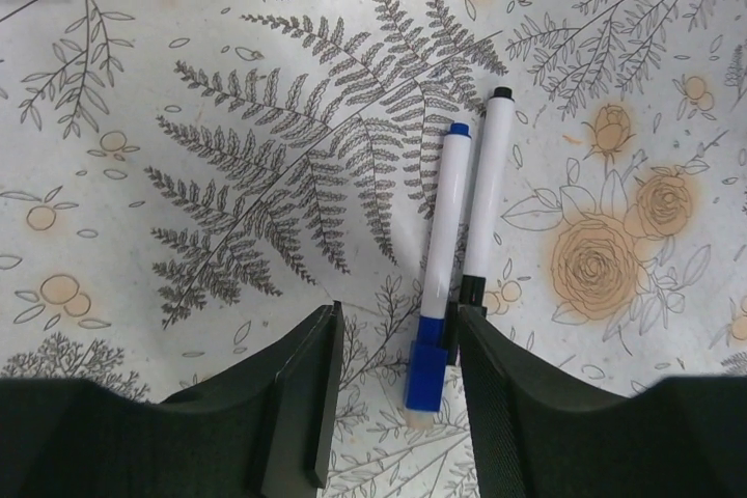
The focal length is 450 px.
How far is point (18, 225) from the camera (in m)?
0.144
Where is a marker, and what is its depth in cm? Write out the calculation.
Pixel: (429, 358)
Endpoints: (418, 424), (464, 125)
Size in the image = √((464 − 418)² + (424 − 125)²) = 303 px
True size ≈ 11.3 cm
Distance = focal length × true size ÷ size in the image = 450 × 11.3 ÷ 303 = 16.8 cm
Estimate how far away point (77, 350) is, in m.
0.148
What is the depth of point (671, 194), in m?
0.188
